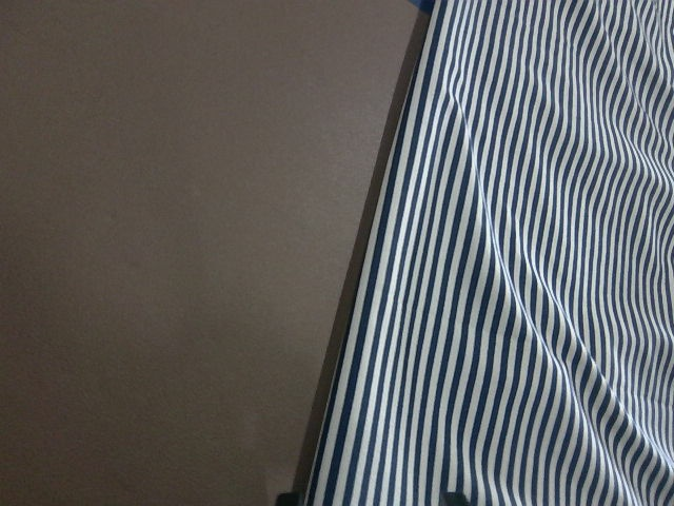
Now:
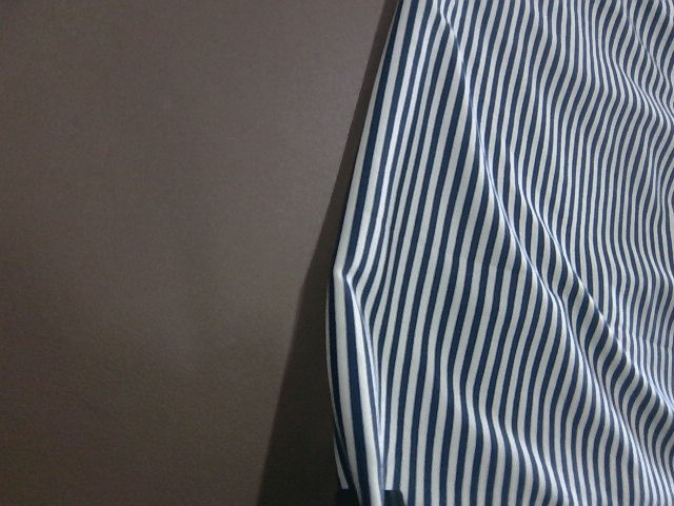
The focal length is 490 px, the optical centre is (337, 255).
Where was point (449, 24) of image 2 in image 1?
[457, 102]
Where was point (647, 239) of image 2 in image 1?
[647, 298]
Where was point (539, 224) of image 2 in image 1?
[544, 289]
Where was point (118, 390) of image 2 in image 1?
[146, 472]
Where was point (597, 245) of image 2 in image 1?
[599, 306]
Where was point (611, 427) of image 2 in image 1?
[615, 488]
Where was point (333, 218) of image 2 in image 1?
[348, 293]
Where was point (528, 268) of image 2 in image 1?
[533, 335]
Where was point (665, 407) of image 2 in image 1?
[666, 466]
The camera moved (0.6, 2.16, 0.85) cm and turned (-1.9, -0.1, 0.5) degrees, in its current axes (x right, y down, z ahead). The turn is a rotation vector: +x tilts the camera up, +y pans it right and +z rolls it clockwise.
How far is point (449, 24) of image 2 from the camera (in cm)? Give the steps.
Same point in image 1: (457, 102)
Lens distortion: small
With the camera's turn undone = (457, 102) rotated by (1.9, 0.1, -0.5) degrees = (458, 83)
Shift in y = 83 - 24 = 59 px
Pixels from centre = 83 - 255 = -172 px
Depth = (focal length * move down - pixels from centre * move ahead) / shift = (490 * 2.16 - (-172) * 0.85) / 59 = (1058.4 - (-146.2)) / 59 = 1204.6 / 59 = 20.4 cm
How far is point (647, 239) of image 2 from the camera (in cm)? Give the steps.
Same point in image 1: (647, 298)
Lens distortion: small
With the camera's turn undone = (647, 298) rotated by (1.9, 0.1, -0.5) degrees = (648, 279)
Shift in y = 279 - 239 = 40 px
Pixels from centre = 279 - 255 = 24 px
Depth = (focal length * move down - pixels from centre * move ahead) / shift = (490 * 2.16 - 24 * 0.85) / 40 = (1058.4 - 20.4) / 40 = 1038 / 40 = 25.9 cm
